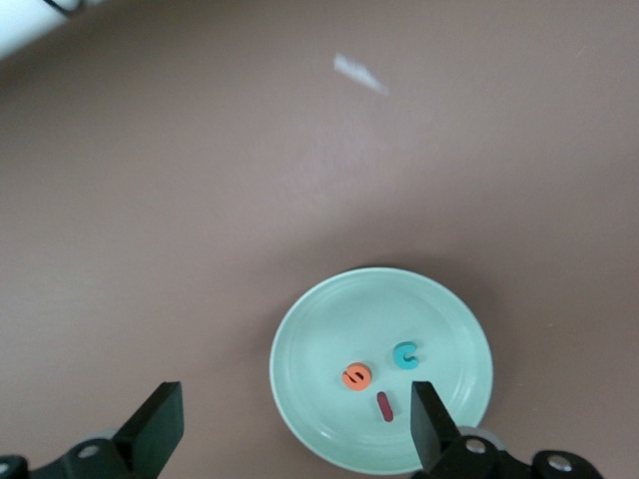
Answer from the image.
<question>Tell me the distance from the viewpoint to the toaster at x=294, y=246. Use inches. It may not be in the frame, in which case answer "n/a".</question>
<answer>n/a</answer>
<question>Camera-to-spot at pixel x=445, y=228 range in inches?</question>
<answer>14 inches</answer>
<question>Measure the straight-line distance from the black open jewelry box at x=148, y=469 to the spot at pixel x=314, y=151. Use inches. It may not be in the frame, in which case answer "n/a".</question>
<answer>n/a</answer>
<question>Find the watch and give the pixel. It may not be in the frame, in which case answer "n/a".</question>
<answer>n/a</answer>
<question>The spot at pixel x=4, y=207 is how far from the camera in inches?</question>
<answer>15 inches</answer>
